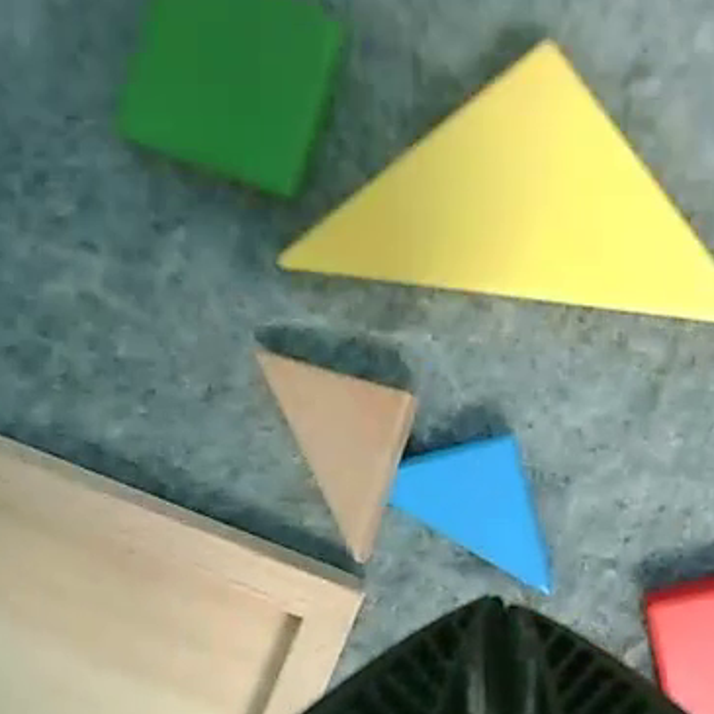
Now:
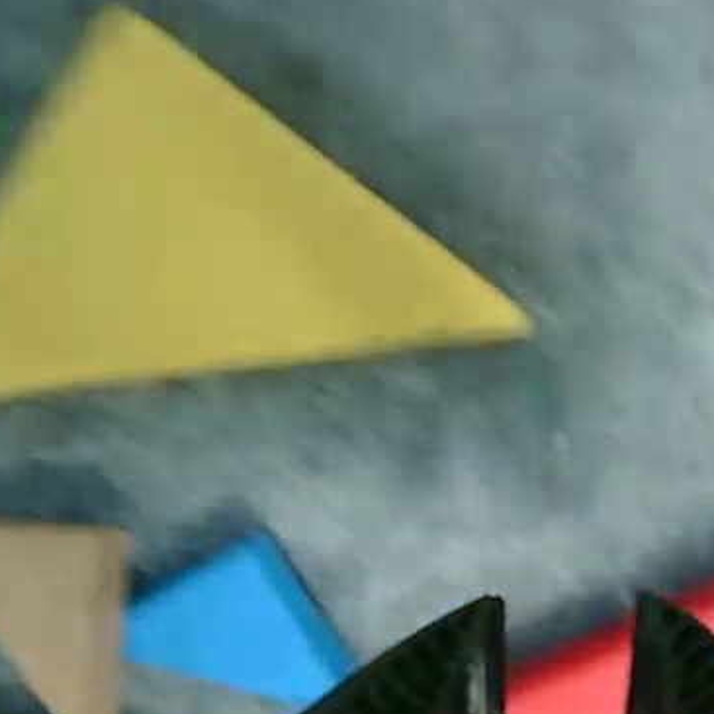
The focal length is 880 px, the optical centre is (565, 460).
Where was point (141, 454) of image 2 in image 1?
[436, 351]
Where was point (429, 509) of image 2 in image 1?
[631, 446]
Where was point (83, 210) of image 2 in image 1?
[480, 165]
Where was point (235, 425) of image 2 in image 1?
[513, 347]
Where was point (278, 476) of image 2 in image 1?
[531, 393]
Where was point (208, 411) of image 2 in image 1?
[497, 332]
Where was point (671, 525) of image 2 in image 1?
out of view
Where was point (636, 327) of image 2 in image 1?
out of view
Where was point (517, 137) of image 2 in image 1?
out of view
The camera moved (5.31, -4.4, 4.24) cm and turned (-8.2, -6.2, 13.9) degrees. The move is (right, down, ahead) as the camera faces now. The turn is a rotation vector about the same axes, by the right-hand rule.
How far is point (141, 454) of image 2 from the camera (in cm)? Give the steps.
In image 1: (436, 351)
Lens distortion: small
With the camera's turn undone = (436, 351) rotated by (8.2, 6.2, -13.9) degrees = (491, 247)
Disparity in x = 491 - 141 = 350 px
Pixels from centre = 491 - 565 = -74 px
Depth = (focal length * move right - pixels from centre * move ahead) / disparity = (880 * 5.31 - (-74) * 4.24) / 350 = (4672.8 - (-313.76)) / 350 = 4986.56 / 350 = 14.2 cm
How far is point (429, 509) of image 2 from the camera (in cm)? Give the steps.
In image 1: (631, 446)
Lens distortion: small
With the camera's turn undone = (631, 446) rotated by (8.2, 6.2, -13.9) degrees = (708, 291)
Disparity in x = 708 - 429 = 279 px
Pixels from centre = 708 - 565 = 143 px
Depth = (focal length * move right - pixels from centre * move ahead) / disparity = (880 * 5.31 - 143 * 4.24) / 279 = (4672.8 - 606.32) / 279 = 4066.48 / 279 = 14.6 cm
